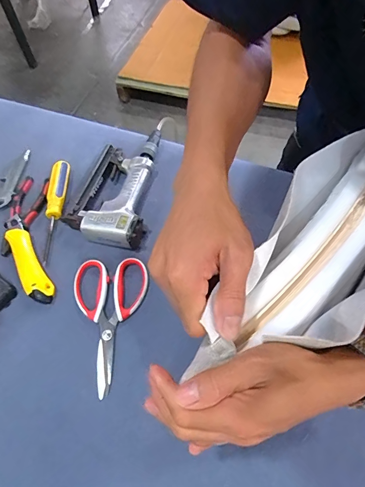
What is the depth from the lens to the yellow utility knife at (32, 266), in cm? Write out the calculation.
Edge pixels: (10, 229), (46, 303)
Real span parallel to the image plane ≈ 12.5 cm
Apparent span = sqrt((46 - 10)^2 + (303 - 229)^2) = 82 px
Focal length ≈ 350 px
Distance from the camera = focal length * real span / apparent span = 350 * 12.5 / 82 = 53.4 cm
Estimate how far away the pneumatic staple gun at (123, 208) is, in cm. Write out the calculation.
Edge pixels: (165, 117), (134, 250)
Real span parallel to the image plane ≈ 23.8 cm
Apparent span = sqrt((165 - 134)^2 + (250 - 117)^2) = 137 px
Distance from the camera = focal length * real span / apparent span = 350 * 23.8 / 137 = 60.8 cm
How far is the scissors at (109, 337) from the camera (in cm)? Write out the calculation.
Edge pixels: (100, 261), (100, 400)
Real span parallel to the image plane ≈ 19.5 cm
Apparent span = 400 - 261 = 139 px
Distance from the camera = focal length * real span / apparent span = 350 * 19.5 / 139 = 49.1 cm
